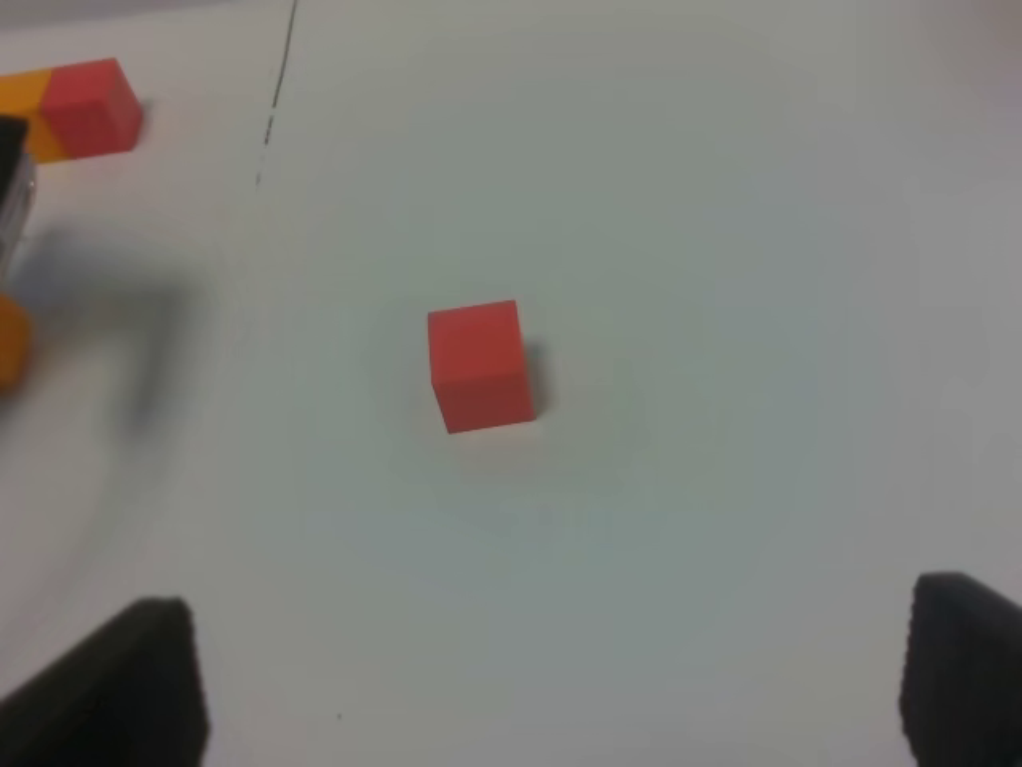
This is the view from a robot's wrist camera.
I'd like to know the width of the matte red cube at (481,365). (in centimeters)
roughly 4.0 cm
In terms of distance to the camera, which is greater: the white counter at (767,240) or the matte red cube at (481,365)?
the white counter
